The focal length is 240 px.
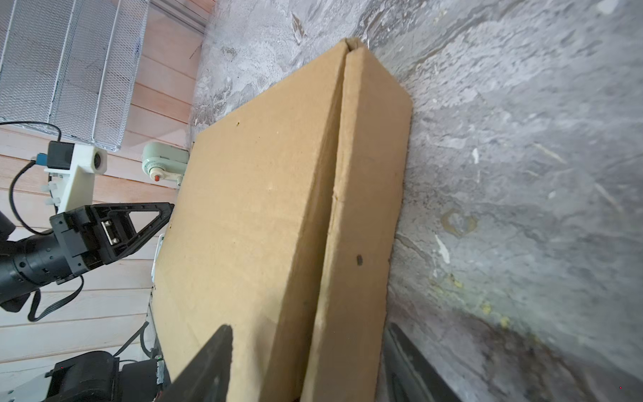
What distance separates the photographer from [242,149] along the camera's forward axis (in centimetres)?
17.4

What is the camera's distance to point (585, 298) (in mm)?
83

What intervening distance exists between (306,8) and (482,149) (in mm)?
226

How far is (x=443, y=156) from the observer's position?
0.123 m

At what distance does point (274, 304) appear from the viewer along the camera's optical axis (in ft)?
0.331

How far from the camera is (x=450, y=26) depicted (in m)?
0.130

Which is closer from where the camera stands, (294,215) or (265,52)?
(294,215)

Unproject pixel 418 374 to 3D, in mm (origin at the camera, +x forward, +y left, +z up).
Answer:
(69, -27, -45)

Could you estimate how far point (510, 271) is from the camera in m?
0.097

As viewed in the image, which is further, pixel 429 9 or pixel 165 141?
pixel 165 141

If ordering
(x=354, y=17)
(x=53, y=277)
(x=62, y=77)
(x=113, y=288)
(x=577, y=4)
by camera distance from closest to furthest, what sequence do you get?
1. (x=577, y=4)
2. (x=354, y=17)
3. (x=53, y=277)
4. (x=62, y=77)
5. (x=113, y=288)

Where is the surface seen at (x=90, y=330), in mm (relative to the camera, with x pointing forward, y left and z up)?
(584, 602, -318)

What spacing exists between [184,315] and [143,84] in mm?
688

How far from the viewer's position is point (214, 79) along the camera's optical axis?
479 mm

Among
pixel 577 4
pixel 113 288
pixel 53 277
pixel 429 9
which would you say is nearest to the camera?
pixel 577 4

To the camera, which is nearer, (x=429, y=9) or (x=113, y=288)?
(x=429, y=9)

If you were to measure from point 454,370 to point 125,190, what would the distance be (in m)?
0.783

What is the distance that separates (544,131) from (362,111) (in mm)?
68

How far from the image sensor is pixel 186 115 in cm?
69.2

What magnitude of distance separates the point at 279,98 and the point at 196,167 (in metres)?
0.174

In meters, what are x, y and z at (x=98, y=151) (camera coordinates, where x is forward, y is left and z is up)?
(0.292, 0.291, 0.061)

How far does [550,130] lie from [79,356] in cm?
58.3

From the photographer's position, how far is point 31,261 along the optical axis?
241 mm
